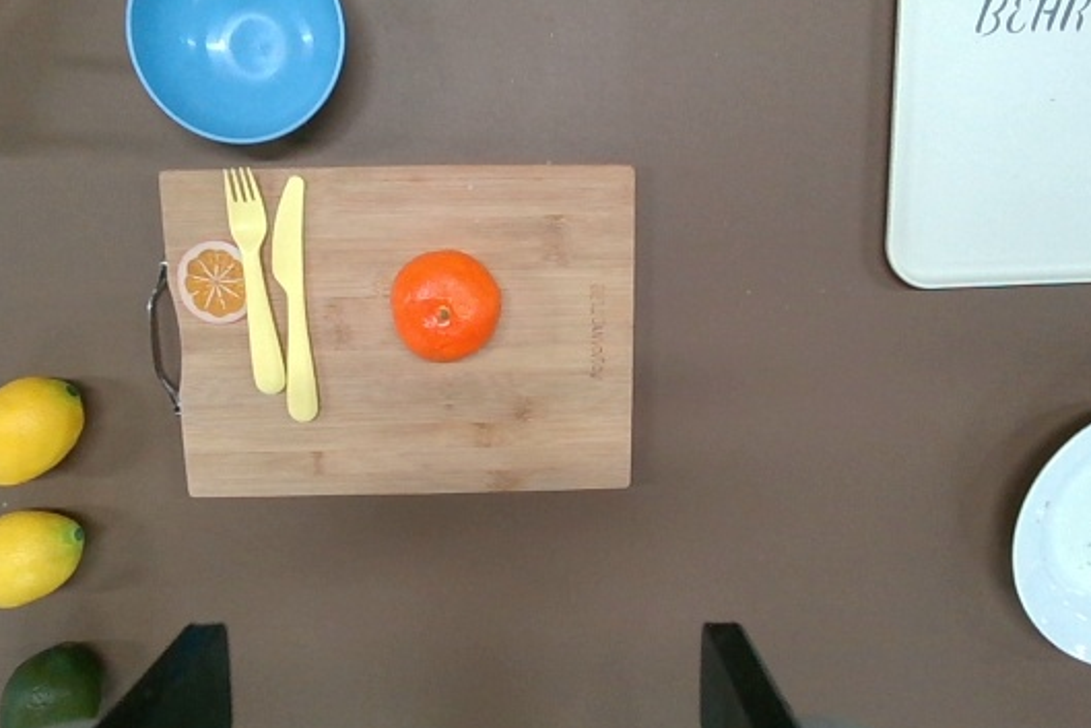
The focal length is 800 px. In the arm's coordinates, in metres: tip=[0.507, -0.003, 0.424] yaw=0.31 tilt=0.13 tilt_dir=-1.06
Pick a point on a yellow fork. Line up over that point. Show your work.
Yellow fork: pixel (248, 221)
Going straight down, the gripper lands at: (488, 314)
Gap right in the image: about -0.165 m
Gap up in the image: about 0.060 m
Image right, in the arm's axes = (cos(yaw), sin(yaw)) = (cos(0.31), sin(0.31)) = (0.952, 0.305)
Image up, in the arm's axes = (-sin(yaw), cos(yaw)) = (-0.305, 0.952)
Move = gap right * image right + gap up * image up = -0.165 * (0.952, 0.305) + 0.060 * (-0.305, 0.952) = (-0.175, 0.007) m
New position = tip + move = (0.507, -0.003) + (-0.175, 0.007) = (0.332, 0.004) m
Distance to move = sqrt((-0.175)^2 + 0.007^2) = 0.175 m
Lined up before moving (within 0.02 m)? 0.175 >= 0.02, so no
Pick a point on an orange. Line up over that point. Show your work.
Orange: pixel (444, 293)
Going straight down, the gripper lands at: (488, 314)
Gap right in the image: about -0.028 m
Gap up in the image: about 0.015 m
Image right, in the arm's axes = (cos(yaw), sin(yaw)) = (cos(0.31), sin(0.31)) = (0.952, 0.305)
Image up, in the arm's axes = (-sin(yaw), cos(yaw)) = (-0.305, 0.952)
Move = gap right * image right + gap up * image up = -0.028 * (0.952, 0.305) + 0.015 * (-0.305, 0.952) = (-0.031, 0.006) m
New position = tip + move = (0.507, -0.003) + (-0.031, 0.006) = (0.476, 0.003) m
Distance to move = sqrt((-0.031)^2 + 0.006^2) = 0.032 m
Lined up before moving (within 0.02 m)? 0.032 >= 0.02, so no
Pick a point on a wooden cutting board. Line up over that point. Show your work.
Wooden cutting board: pixel (526, 413)
Going straight down, the gripper lands at: (488, 314)
Gap right in the image: about 0.026 m
Gap up in the image: about -0.083 m
Image right, in the arm's axes = (cos(yaw), sin(yaw)) = (cos(0.31), sin(0.31)) = (0.952, 0.305)
Image up, in the arm's axes = (-sin(yaw), cos(yaw)) = (-0.305, 0.952)
Move = gap right * image right + gap up * image up = 0.026 * (0.952, 0.305) + (-0.083) * (-0.305, 0.952) = (0.050, -0.071) m
New position = tip + move = (0.507, -0.003) + (0.050, -0.071) = (0.557, -0.074) m
Distance to move = sqrt(0.050^2 + (-0.071)^2) = 0.087 m
Lined up before moving (within 0.02 m)? 0.087 >= 0.02, so no
